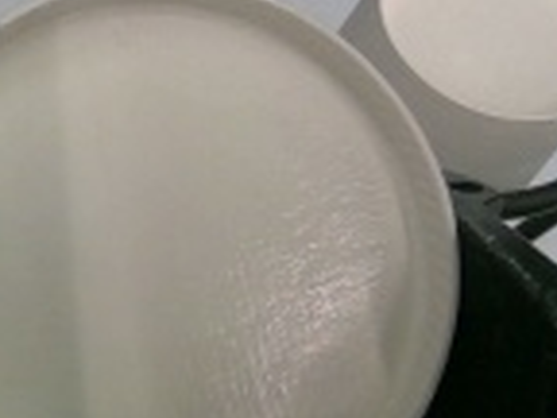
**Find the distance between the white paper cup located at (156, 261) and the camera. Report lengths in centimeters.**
9.4 cm

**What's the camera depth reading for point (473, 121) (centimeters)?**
19.0 cm

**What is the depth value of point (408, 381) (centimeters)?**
9.4 cm

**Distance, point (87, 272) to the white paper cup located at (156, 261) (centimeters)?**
0.8 cm

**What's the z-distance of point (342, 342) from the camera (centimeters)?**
9.5 cm

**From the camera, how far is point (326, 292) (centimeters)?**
9.7 cm

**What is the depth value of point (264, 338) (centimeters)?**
9.4 cm

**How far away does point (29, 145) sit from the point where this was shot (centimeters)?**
9.3 cm

